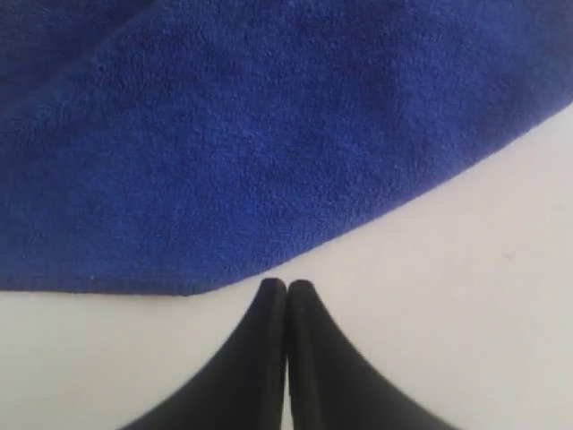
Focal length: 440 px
- Measure how far the surface at (551, 109) and the surface at (550, 379) are from each other. Measure in cm. Just the number.
= 11.0
- Distance from the towel at (224, 134) to the surface at (446, 18), in cm? Just the number.
= 10.0
- Camera-to-surface at (506, 250) range, in cm? Just the number.
= 18.1
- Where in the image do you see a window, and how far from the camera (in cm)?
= window not found
